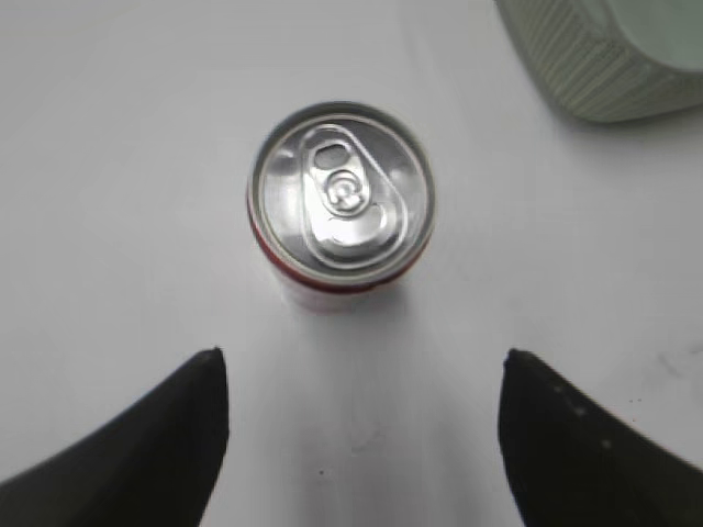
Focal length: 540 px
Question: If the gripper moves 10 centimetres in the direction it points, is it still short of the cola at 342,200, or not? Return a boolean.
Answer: False

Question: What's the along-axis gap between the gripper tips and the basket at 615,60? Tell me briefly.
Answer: Around 20.4 centimetres forward.

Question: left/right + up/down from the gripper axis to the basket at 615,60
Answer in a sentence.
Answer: You'd move 13.6 centimetres right and 6.1 centimetres up.

